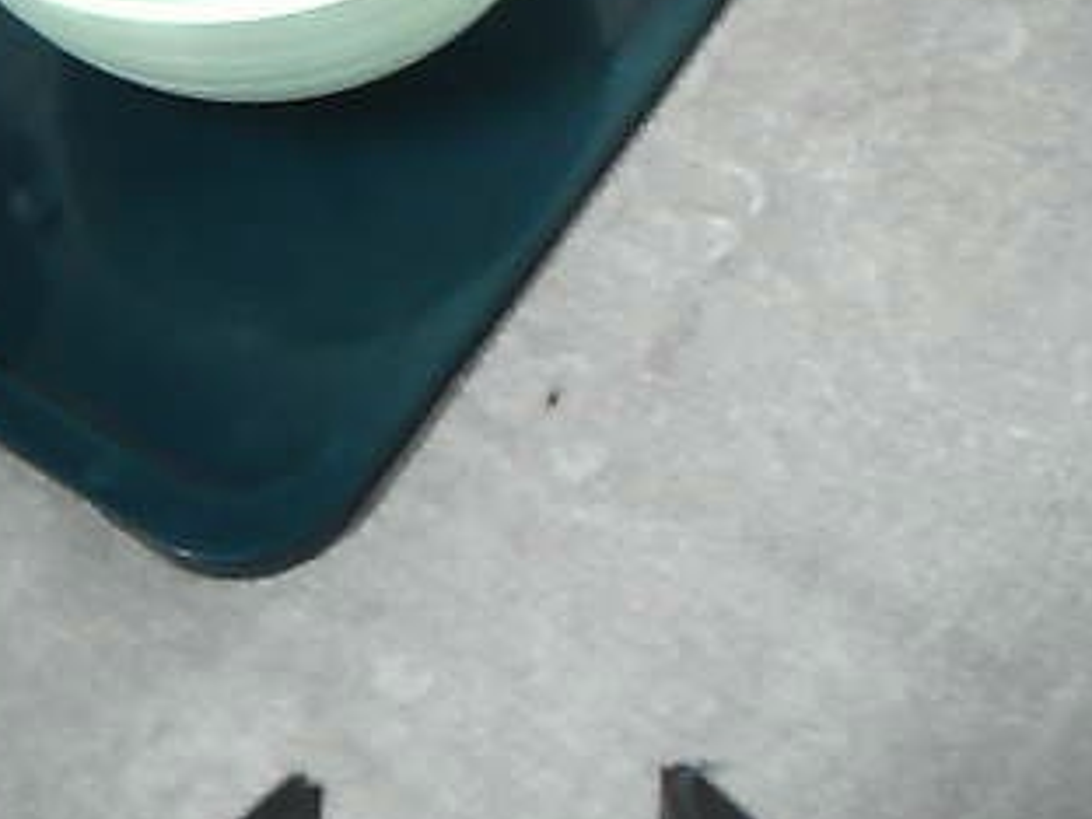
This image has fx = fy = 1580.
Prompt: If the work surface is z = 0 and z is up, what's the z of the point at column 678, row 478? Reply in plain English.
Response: It's 0.0 cm up.

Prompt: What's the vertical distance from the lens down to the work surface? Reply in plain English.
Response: It's 26.6 cm up.

